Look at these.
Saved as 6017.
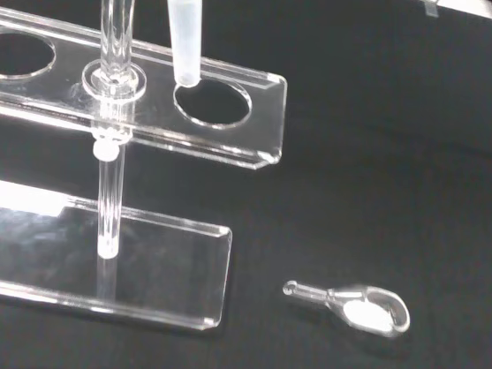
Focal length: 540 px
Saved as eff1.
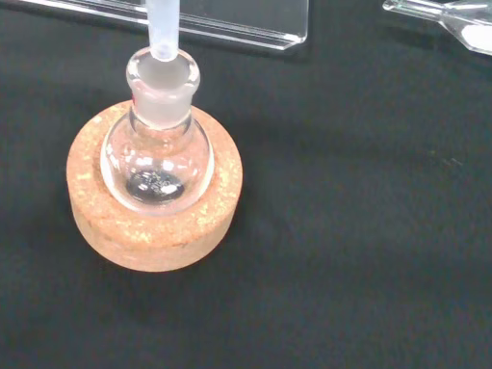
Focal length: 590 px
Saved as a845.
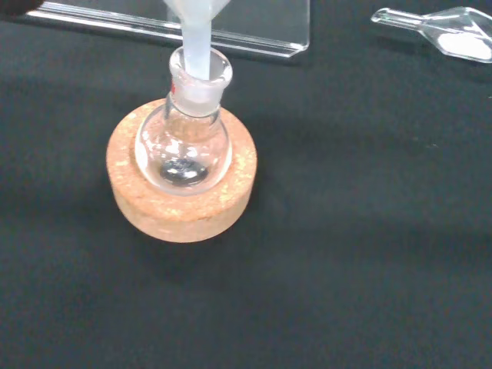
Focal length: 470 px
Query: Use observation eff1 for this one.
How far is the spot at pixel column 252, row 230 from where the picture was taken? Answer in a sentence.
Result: By my estimate, the spot at pixel column 252, row 230 is 28.9 centimetres from the camera.
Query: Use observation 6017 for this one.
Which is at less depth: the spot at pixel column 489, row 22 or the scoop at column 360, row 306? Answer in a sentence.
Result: Of the spot at pixel column 489, row 22 and the scoop at column 360, row 306, the lower depth value goes to the scoop at column 360, row 306.
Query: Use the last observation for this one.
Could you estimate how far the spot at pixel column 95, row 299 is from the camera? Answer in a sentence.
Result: The distance from the camera to the spot at pixel column 95, row 299 is 23.4 centimetres.
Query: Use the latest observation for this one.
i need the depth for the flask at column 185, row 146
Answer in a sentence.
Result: The flask at column 185, row 146 appears at a camera distance of 22.7 centimetres.
